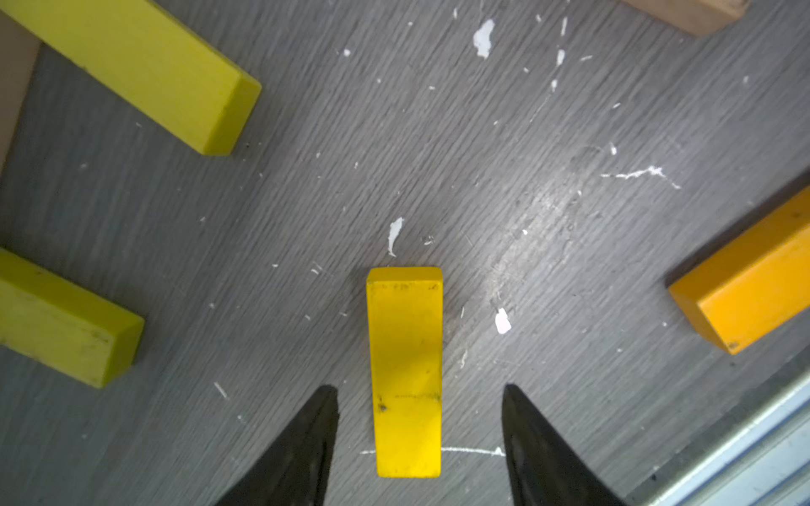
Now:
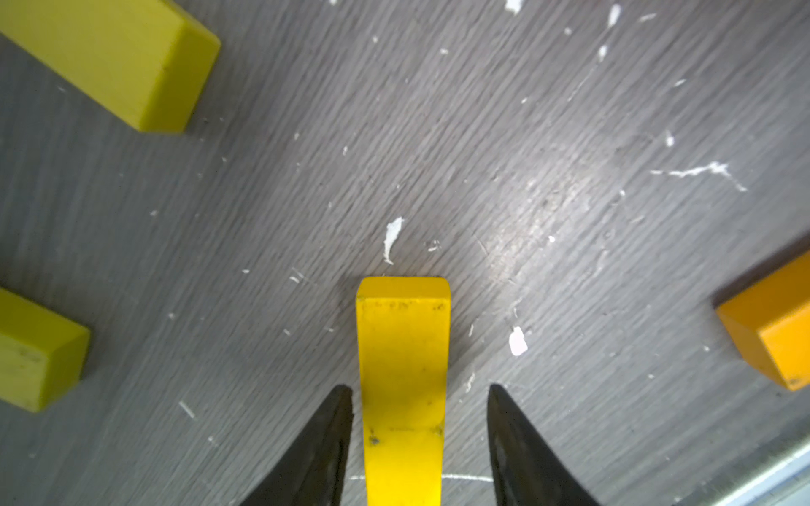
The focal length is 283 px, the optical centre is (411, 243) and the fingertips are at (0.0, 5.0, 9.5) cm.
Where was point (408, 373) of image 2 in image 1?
[409, 345]
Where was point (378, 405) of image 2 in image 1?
[385, 375]
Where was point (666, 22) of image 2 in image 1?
[601, 60]
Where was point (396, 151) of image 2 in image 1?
[397, 164]
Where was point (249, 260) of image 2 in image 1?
[278, 256]
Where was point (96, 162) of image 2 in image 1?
[161, 180]
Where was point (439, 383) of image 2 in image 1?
[436, 354]
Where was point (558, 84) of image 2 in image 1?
[521, 110]
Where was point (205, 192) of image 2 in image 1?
[244, 202]
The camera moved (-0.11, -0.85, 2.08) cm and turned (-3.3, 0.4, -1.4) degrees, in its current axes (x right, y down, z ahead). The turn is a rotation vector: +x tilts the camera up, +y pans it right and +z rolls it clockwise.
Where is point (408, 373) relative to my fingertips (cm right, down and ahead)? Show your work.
Same point in image 1: (409, 345)
Lens distortion: small
Without the rotation = (409, 345) rotated by (3.3, -0.4, 1.4) degrees = (405, 327)
Disparity in y = 327 − 373 = -46 px
Pixels from centre = 327 − 243 = 84 px
Depth = (focal length × move down − pixels from centre × move ahead) ÷ disparity = (283 × (-0.85) − 84 × 2.08) ÷ (-46) = (-240.55 − 174.72) ÷ (-46) = -415.27 ÷ (-46) = 9.0 cm
Right of the camera ≈ -0.1 cm
Down from the camera ≈ 3.9 cm
From the fingertips = (right, down, depth) − fingertips = (-0.1, 3.9, 9.0) − (0.0, 5.0, 9.5) = (-0.1, -1.1, -0.5) cm
If I closed now, would that point be between the fingertips? maybe
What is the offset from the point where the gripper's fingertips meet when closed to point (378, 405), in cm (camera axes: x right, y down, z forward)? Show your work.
Same point in image 1: (385, 375)
Lens distortion: small
Without the rotation = (385, 375) rotated by (3.3, -0.4, 1.4) degrees = (381, 355)
Disparity in y = 355 − 405 = -50 px
Pixels from centre = 355 − 243 = 112 px
Depth = (focal length × move down − pixels from centre × move ahead) ÷ disparity = (283 × (-0.85) − 112 × 2.08) ÷ (-50) = (-240.55 − 232.96) ÷ (-50) = -473.51 ÷ (-50) = 9.5 cm
Right of the camera ≈ -1.1 cm
Down from the camera ≈ 5.1 cm
From the fingertips = (right, down, depth) − fingertips = (-1.1, 5.1, 9.5) − (0.0, 5.0, 9.5) = (-1.1, 0.1, 0.0) cm
If I closed now, would that point be between the fingertips? yes
